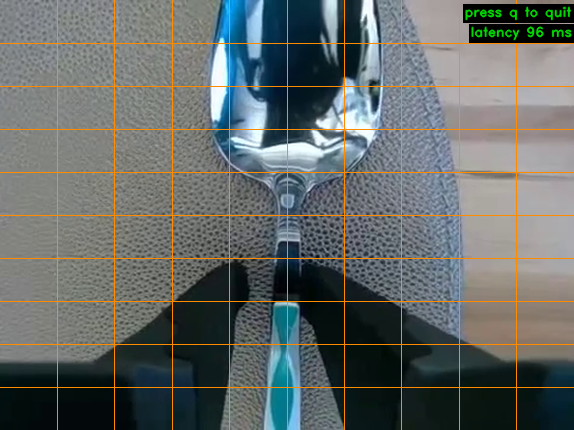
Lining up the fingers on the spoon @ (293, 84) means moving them zero centimetres to the right and five centimetres up.
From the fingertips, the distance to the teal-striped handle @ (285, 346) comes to two centimetres.
